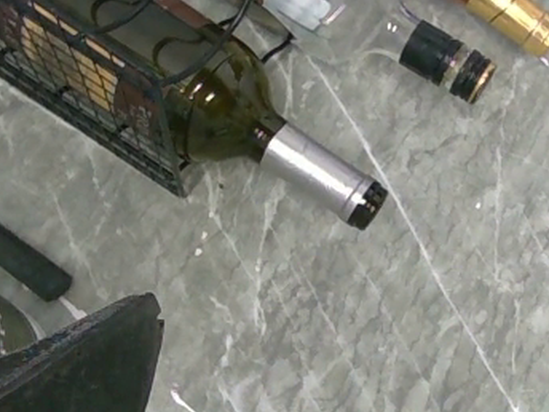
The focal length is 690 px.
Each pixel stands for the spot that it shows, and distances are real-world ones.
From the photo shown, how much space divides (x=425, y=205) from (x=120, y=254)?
18.7cm

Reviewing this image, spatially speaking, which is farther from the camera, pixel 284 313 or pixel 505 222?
pixel 505 222

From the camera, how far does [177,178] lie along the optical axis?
1.356 ft

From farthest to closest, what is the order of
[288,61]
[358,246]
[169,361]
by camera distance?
1. [288,61]
2. [358,246]
3. [169,361]

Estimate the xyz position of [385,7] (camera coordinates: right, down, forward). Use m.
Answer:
(0.066, -0.116, 0.401)

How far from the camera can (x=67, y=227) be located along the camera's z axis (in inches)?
16.40

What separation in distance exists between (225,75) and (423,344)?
0.193 m

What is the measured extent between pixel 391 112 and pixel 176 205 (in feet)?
0.500

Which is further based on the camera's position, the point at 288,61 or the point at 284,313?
the point at 288,61

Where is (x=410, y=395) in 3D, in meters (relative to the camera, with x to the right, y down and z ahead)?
(0.081, 0.111, 0.395)

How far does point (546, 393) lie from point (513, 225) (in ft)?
0.358

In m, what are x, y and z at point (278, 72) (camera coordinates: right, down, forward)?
(0.005, -0.087, 0.461)

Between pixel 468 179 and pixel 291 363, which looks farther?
pixel 468 179

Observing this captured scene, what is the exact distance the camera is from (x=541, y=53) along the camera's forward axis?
44.6 centimetres

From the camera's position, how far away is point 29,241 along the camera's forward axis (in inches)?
16.24

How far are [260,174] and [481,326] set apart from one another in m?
0.166

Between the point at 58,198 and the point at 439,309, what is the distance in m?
0.234

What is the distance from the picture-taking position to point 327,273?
0.416 meters

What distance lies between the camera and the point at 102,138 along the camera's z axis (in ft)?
1.419

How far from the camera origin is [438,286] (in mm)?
418

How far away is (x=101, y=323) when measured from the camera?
12.9cm

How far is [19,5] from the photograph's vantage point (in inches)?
14.23

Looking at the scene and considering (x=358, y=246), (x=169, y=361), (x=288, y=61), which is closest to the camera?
(x=169, y=361)
